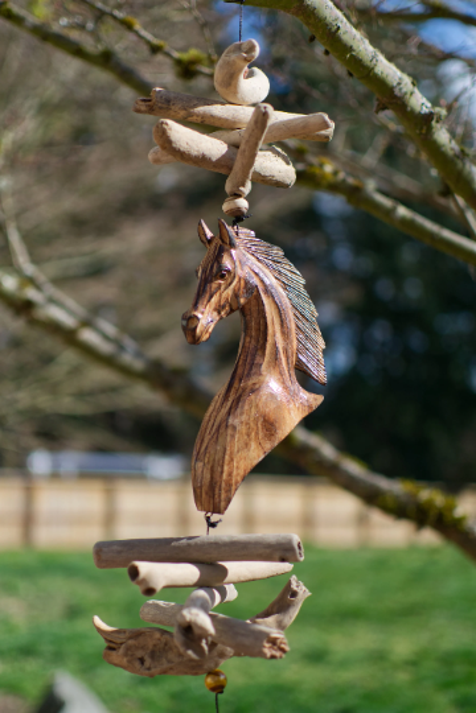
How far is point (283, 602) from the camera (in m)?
2.088
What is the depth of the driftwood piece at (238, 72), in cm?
214.1
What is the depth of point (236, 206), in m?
2.133
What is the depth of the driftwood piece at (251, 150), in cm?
203.3
